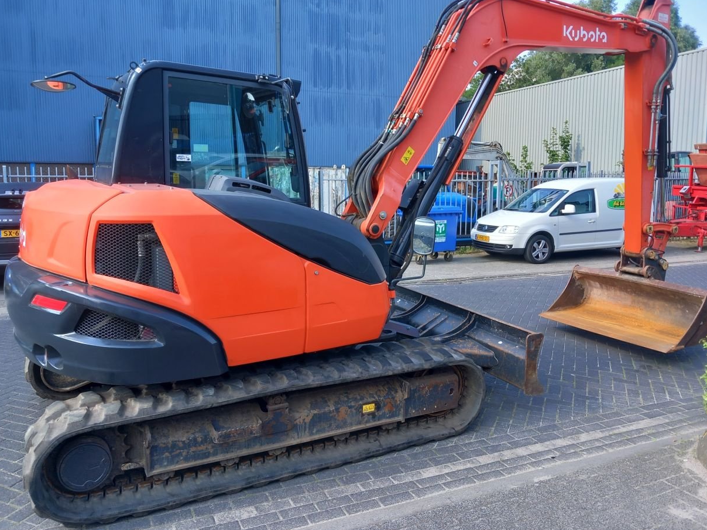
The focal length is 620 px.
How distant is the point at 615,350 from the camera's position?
272 inches

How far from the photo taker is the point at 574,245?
13.9m

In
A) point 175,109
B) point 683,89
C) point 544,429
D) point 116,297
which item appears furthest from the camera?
point 683,89

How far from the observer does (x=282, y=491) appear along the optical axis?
3.92 meters

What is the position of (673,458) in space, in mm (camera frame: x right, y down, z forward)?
(2259, 1364, 4326)

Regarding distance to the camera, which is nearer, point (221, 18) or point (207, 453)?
point (207, 453)

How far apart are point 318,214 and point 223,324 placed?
3.01ft

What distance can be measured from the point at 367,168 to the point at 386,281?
986 millimetres

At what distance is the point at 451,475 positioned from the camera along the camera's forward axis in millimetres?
4088

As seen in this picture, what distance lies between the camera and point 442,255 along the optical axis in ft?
46.9

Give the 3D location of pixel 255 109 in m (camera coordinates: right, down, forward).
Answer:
(-0.68, -1.09, 4.33)

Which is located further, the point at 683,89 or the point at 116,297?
the point at 683,89

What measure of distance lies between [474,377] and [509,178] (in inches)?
470

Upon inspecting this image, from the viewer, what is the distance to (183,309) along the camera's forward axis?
11.5 feet

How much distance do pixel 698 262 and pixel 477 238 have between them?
4.80 m

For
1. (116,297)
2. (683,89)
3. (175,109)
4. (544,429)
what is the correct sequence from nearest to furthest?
(116,297) < (175,109) < (544,429) < (683,89)

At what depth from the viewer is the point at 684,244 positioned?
16.8 meters

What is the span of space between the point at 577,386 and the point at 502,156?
15.9 metres

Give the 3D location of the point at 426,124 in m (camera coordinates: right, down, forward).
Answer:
(0.59, -1.14, 5.01)

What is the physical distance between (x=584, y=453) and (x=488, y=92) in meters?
3.12

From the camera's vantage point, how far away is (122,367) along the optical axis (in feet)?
11.2

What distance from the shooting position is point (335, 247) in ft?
13.0

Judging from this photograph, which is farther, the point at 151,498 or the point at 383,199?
the point at 383,199
